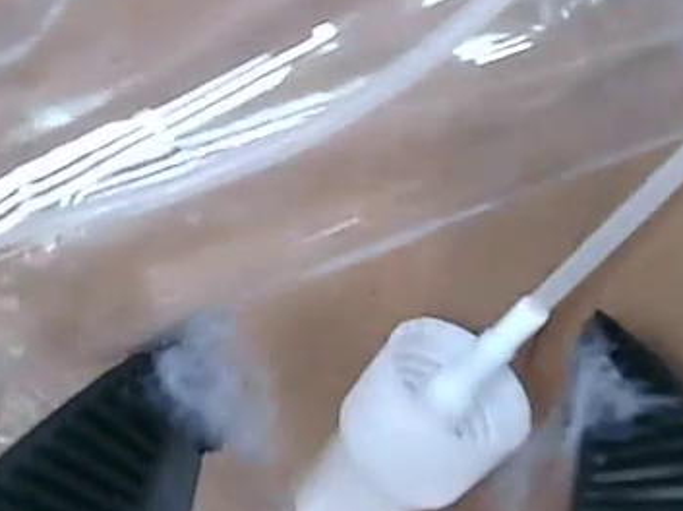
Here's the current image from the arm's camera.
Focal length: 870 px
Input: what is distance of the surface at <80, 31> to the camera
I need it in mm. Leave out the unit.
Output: 117
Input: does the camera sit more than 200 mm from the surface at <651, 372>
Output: no
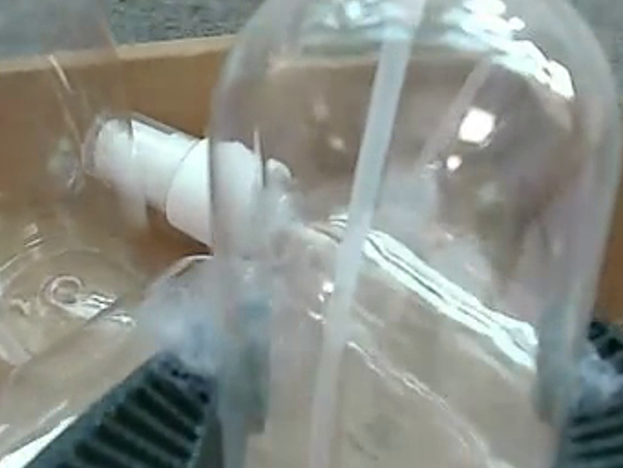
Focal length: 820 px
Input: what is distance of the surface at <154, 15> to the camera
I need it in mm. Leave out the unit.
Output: 252
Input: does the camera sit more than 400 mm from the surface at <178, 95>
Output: no
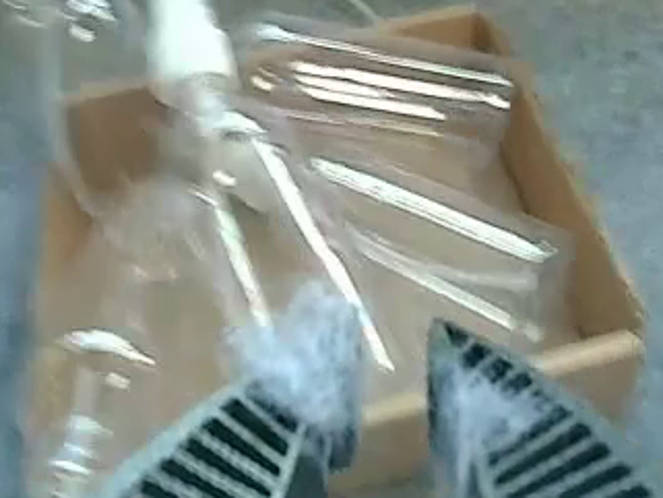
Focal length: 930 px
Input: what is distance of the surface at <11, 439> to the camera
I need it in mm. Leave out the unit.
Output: 290
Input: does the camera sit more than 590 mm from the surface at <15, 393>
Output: no
